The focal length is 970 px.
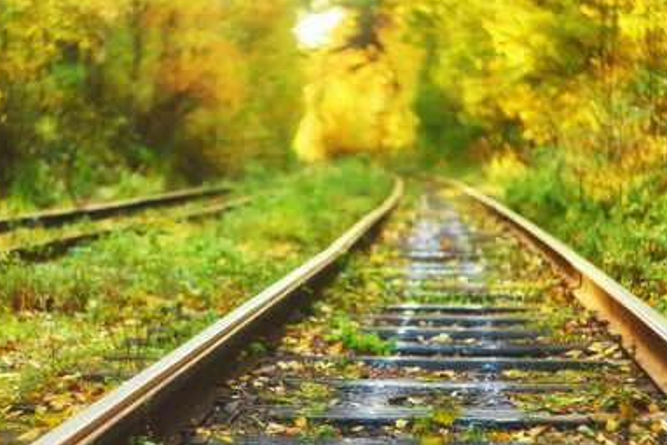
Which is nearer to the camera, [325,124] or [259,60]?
[259,60]

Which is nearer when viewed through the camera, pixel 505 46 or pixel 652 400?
pixel 652 400

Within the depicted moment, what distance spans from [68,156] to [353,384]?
1662 centimetres

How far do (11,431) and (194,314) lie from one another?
2813 millimetres

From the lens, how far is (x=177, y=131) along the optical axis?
1088 inches

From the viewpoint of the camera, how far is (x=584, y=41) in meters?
14.4

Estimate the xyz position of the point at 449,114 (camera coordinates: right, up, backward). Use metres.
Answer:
(5.06, 4.72, -42.91)

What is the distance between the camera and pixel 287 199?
60.7 ft

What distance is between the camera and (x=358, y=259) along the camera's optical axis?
1010 cm

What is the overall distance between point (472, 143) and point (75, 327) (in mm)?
37366

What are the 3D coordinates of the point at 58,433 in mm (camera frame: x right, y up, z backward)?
(-866, -665, -2980)

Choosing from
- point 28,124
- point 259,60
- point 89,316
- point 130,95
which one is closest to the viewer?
point 89,316

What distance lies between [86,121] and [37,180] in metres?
4.47

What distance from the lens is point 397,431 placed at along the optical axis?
3.94 m

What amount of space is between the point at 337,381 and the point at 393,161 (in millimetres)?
53012

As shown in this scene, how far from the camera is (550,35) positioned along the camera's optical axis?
14459 millimetres

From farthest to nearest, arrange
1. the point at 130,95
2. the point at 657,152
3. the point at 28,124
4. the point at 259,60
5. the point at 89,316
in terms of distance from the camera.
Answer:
the point at 259,60 → the point at 130,95 → the point at 28,124 → the point at 657,152 → the point at 89,316

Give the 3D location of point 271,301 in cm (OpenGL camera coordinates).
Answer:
(-39, -49, -605)

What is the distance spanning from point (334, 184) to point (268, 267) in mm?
16918

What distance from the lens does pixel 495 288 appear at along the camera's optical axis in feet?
27.5

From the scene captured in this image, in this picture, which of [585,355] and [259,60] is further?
[259,60]

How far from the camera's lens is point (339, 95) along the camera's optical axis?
57.5m

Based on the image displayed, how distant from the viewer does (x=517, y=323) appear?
670cm
